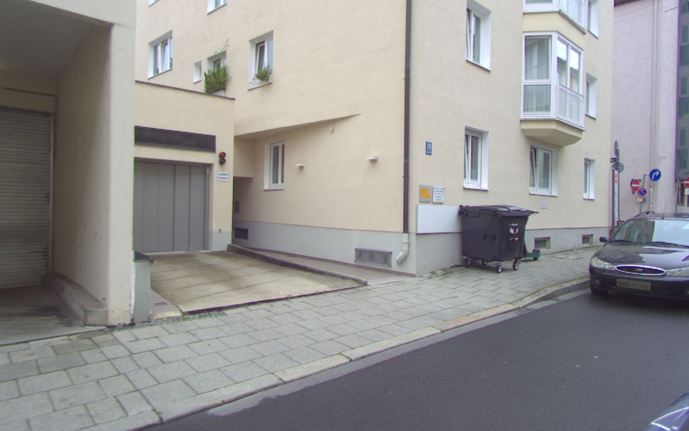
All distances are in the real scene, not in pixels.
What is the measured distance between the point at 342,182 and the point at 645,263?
19.0 feet

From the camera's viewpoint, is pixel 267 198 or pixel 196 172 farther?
pixel 267 198

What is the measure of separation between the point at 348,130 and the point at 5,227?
280 inches

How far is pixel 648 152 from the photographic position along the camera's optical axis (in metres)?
22.2

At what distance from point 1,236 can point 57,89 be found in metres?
2.86

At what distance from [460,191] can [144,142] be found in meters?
7.24

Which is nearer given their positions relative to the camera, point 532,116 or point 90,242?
point 90,242

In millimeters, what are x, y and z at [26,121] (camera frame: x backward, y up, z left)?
(-7823, 1707, 6015)

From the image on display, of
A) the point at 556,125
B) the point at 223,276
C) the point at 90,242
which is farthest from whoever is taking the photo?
the point at 556,125

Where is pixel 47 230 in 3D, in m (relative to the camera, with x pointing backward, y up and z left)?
(-8.16, -0.28, 5.81)

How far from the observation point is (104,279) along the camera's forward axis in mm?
4969

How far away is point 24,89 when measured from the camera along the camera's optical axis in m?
7.64

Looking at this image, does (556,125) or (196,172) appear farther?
(556,125)

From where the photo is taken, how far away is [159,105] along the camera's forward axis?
9.95 metres

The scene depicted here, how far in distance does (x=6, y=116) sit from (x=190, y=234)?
4563 mm

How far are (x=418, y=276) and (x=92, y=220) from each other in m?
6.79

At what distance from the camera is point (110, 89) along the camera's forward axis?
4777 mm

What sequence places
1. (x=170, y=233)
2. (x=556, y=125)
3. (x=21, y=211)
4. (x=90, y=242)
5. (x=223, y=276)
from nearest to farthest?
(x=223, y=276), (x=21, y=211), (x=90, y=242), (x=170, y=233), (x=556, y=125)

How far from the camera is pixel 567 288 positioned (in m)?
8.13

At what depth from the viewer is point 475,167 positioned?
38.3ft

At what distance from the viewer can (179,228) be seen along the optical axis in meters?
10.7

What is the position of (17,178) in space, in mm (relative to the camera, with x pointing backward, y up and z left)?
(-7794, 673, 6159)

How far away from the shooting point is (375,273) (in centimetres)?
876
